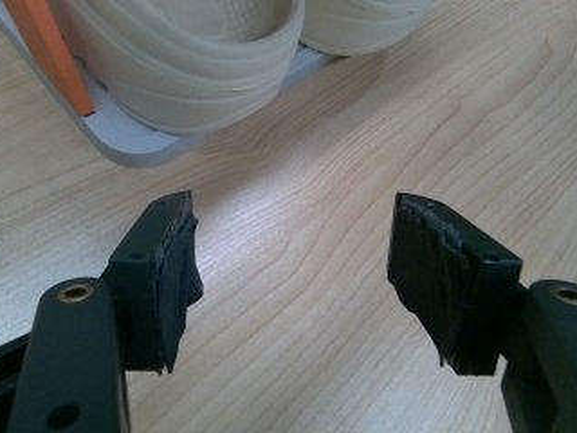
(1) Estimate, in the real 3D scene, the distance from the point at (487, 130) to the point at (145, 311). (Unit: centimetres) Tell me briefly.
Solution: The point at (487, 130) and the point at (145, 311) sit about 25.6 cm from each other.
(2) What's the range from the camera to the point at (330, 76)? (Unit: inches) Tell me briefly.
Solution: Looking through the camera, the point at (330, 76) is about 9.3 in away.
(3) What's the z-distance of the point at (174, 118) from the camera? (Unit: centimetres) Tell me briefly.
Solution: From the lens, the point at (174, 118) is about 16.0 cm away.
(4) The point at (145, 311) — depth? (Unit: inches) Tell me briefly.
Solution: The point at (145, 311) has a depth from the camera of 2.8 in.
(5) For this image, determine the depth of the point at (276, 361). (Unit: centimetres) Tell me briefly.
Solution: The distance from the camera to the point at (276, 361) is 16.3 cm.
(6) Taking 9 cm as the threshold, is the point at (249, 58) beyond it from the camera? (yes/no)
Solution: Yes.
